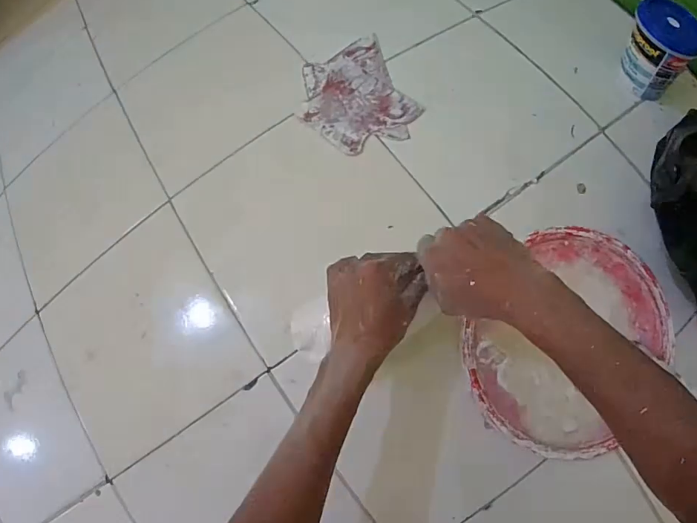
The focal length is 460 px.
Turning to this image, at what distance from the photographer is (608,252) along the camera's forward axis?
535mm

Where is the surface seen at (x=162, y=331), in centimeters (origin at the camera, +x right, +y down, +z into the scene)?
(-25.2, 9.2, 57.8)

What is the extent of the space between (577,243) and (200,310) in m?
0.506

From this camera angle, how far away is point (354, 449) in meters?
0.521

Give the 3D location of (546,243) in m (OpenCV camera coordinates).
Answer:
(0.255, -0.025, 0.552)

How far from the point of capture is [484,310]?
367 millimetres

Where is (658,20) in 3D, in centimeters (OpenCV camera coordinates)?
(45.1, -36.3, 48.7)

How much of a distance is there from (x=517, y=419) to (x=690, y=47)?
1.951 ft

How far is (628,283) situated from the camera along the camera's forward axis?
1.728 feet

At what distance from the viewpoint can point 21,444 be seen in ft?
1.802

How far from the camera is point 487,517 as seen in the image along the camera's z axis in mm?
474

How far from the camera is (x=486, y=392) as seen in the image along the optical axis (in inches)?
19.63

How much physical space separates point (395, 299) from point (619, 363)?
8.27 inches

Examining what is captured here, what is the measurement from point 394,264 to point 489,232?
9.9cm

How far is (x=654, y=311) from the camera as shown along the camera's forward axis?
509 mm

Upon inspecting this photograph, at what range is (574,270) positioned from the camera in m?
0.547
